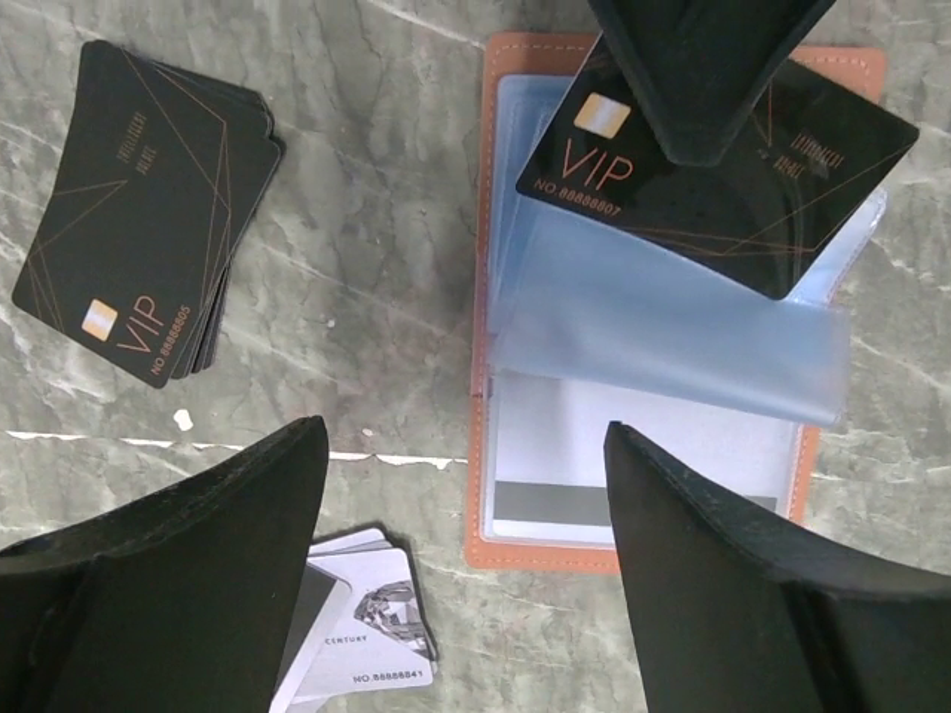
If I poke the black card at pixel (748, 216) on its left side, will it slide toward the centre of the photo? No.
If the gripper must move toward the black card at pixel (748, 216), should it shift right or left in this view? Right.
